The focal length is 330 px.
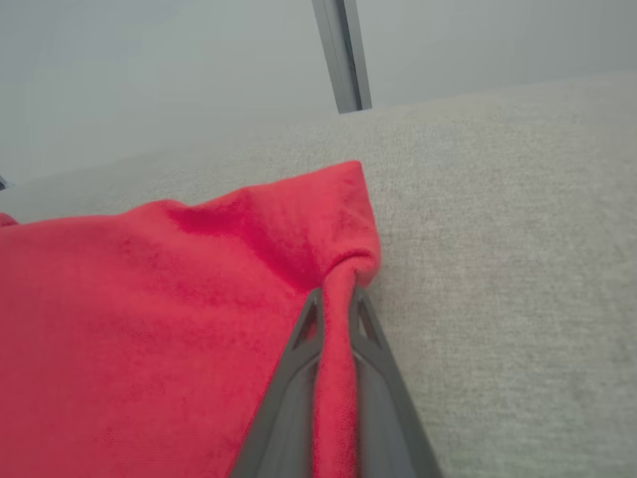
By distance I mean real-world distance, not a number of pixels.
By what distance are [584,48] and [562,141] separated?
1.559 ft

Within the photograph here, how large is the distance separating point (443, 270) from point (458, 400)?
0.170 feet

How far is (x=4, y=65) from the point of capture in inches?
27.55

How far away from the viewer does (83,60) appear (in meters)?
0.667

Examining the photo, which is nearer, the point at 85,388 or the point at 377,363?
the point at 377,363

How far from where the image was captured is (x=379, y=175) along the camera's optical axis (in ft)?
0.656

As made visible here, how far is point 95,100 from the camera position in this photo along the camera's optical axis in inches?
28.42

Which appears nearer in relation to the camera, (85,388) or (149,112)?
(85,388)

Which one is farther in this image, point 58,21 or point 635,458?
point 58,21

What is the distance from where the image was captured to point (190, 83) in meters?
0.661

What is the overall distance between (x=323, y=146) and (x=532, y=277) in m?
0.181

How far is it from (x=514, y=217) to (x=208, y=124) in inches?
26.97

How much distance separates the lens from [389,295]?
0.129 m

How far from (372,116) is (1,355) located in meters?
0.283

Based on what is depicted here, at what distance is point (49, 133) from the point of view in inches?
31.53

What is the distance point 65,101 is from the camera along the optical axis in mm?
735

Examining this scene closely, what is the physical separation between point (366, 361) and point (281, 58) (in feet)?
2.082

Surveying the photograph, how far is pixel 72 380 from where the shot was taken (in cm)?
11.1

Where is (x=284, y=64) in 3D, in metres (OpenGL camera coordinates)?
(-0.059, 0.305, -0.608)

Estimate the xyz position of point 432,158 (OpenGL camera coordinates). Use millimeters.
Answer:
(68, 48, -201)

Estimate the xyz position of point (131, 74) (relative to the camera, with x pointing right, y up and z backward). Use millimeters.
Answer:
(-359, 315, -669)

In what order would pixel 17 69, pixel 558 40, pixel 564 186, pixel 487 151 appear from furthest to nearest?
pixel 17 69 > pixel 558 40 > pixel 487 151 > pixel 564 186

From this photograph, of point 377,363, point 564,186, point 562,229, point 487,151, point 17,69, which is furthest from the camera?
point 17,69
